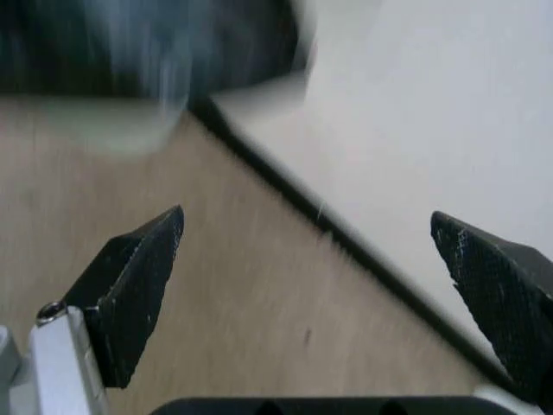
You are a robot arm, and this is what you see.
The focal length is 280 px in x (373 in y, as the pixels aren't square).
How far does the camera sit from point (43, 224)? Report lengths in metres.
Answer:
0.416 m
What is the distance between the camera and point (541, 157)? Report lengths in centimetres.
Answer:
39.8 cm
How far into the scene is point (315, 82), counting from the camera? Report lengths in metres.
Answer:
0.494 m
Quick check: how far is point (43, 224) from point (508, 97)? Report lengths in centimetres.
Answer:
67.9 cm
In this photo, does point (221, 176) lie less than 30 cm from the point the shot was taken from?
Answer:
no
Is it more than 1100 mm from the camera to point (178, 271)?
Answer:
no
